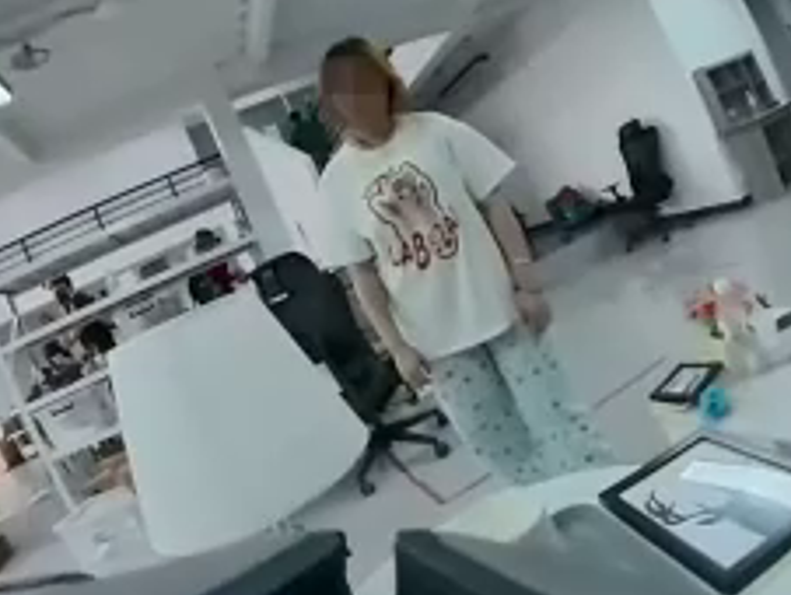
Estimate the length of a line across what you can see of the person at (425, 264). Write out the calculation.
True size ~ 48.1 cm
Edges: (352, 286), (523, 235)
Size in the image = sqrt((523 - 352)**2 + (286 - 235)**2) = 178 px
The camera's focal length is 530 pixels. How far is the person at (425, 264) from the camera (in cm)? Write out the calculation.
Depth = focal length * true size / size in the image = 530 * 48.1 / 178 = 143.2 cm
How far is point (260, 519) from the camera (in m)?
0.355
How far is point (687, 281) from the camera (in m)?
3.129
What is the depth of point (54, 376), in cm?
339.9
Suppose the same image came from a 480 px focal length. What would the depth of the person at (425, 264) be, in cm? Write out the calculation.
Depth = focal length * true size / size in the image = 480 * 48.1 / 178 = 129.7 cm
